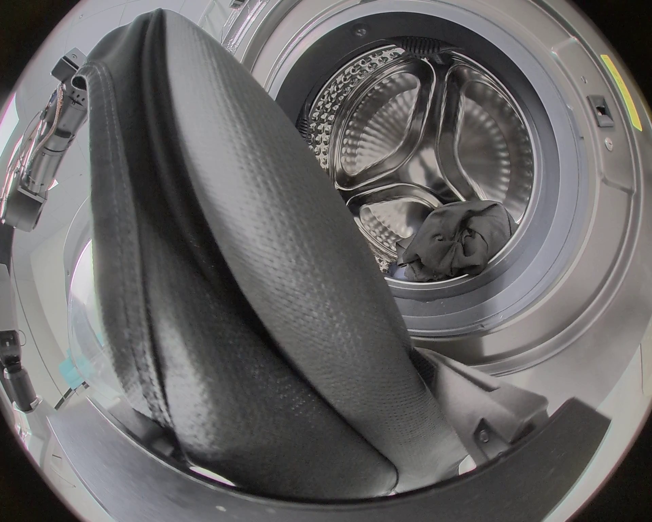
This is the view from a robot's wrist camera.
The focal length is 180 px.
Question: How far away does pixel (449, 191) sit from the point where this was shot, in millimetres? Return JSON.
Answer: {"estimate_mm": 304}

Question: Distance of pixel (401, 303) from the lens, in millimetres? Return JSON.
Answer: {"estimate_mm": 218}

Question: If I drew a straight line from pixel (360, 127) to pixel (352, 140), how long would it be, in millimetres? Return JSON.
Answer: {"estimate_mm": 38}

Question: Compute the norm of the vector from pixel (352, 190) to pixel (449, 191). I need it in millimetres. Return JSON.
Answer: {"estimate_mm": 245}

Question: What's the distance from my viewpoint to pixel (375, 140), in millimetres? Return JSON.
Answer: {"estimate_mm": 360}

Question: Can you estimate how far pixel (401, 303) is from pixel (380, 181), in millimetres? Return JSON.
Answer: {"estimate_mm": 310}

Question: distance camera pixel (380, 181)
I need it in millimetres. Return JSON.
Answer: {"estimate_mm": 400}

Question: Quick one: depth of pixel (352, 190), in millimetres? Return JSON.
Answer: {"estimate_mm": 463}

